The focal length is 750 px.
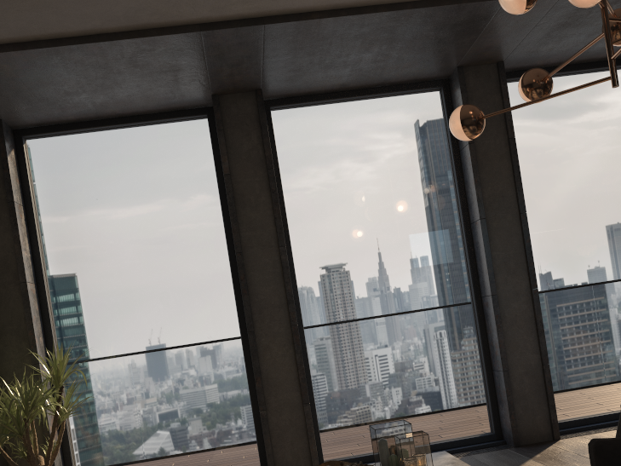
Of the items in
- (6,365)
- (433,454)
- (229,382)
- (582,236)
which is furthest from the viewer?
(582,236)

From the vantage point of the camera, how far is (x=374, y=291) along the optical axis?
6.05 m

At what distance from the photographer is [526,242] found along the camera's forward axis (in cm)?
590

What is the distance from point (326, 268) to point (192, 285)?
42.3 inches

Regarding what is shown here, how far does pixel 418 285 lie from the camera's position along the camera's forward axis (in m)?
6.08

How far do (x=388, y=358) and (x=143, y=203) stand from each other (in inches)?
90.3

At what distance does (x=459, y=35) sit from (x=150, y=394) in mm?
3490

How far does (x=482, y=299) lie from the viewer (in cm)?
604

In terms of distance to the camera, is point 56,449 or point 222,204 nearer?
point 56,449

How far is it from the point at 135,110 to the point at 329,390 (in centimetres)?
263

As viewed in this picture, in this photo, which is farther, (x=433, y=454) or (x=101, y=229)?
(x=101, y=229)

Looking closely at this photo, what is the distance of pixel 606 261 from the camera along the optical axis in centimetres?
623

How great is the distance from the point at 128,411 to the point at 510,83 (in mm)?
4078

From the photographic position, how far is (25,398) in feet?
15.7

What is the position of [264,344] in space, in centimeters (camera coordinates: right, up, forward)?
(-35, -84, 566)

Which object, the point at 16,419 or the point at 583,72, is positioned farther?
the point at 583,72

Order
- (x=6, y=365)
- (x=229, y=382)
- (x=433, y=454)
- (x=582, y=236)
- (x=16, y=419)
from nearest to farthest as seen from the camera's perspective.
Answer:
(x=433, y=454)
(x=16, y=419)
(x=6, y=365)
(x=229, y=382)
(x=582, y=236)

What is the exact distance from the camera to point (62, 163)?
19.7 feet

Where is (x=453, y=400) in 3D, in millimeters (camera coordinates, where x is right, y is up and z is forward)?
(1164, -1359, 5972)

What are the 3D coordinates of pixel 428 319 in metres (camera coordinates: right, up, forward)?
(0.95, -0.70, 6.05)

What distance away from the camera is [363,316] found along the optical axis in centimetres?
601

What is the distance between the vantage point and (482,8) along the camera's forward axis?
500 centimetres

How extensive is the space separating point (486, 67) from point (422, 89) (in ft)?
1.74
